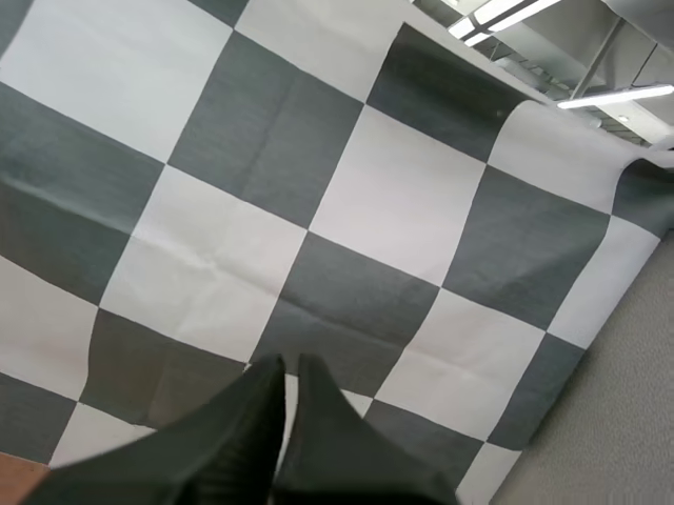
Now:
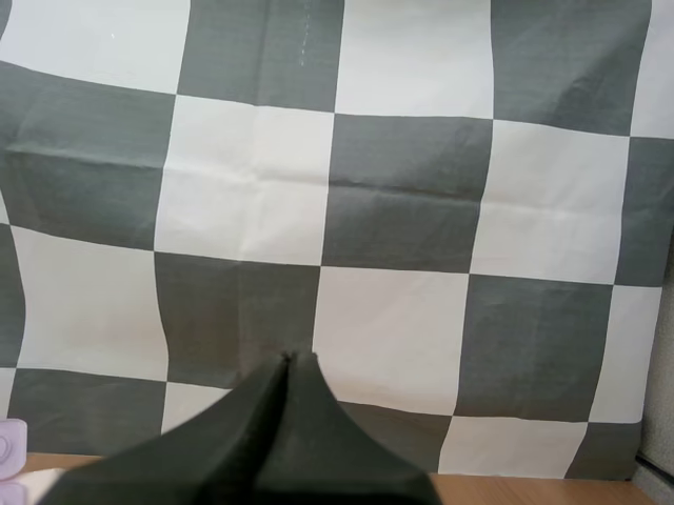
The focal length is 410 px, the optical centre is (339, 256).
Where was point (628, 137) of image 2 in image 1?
[544, 331]
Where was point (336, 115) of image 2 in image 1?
[308, 233]
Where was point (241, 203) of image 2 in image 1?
[194, 289]
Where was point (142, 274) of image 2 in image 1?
[81, 322]
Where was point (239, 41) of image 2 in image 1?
[244, 132]
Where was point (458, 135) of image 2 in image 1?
[407, 288]
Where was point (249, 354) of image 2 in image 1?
[160, 406]
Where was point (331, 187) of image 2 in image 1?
[279, 300]
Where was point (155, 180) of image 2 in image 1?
[119, 243]
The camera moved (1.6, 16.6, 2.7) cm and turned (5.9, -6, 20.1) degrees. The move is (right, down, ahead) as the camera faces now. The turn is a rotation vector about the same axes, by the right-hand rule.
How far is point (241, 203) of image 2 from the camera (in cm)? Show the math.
Match in image 1: (194, 289)
Lens distortion: small
Without the rotation = (194, 289) rotated by (-5.9, 6, -20.1) degrees = (265, 370)
Parallax in y = 370 - 203 = 167 px
Pixels from centre = 370 - 256 = 114 px
Depth = (focal length * move down - pixels from centre * move ahead) / parallax = (410 * 16.6 - 114 * 2.7) / 167 = (6806 - 307.8) / 167 = 6498.2 / 167 = 38.9 cm
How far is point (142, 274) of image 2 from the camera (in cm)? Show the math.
Match in image 1: (81, 322)
Lens distortion: small
Without the rotation = (81, 322) rotated by (-5.9, 6, -20.1) degrees = (173, 437)
Parallax in y = 437 - 274 = 163 px
Pixels from centre = 437 - 256 = 181 px
Depth = (focal length * move down - pixels from centre * move ahead) / parallax = (410 * 16.6 - 181 * 2.7) / 163 = (6806 - 488.7) / 163 = 6317.3 / 163 = 38.8 cm
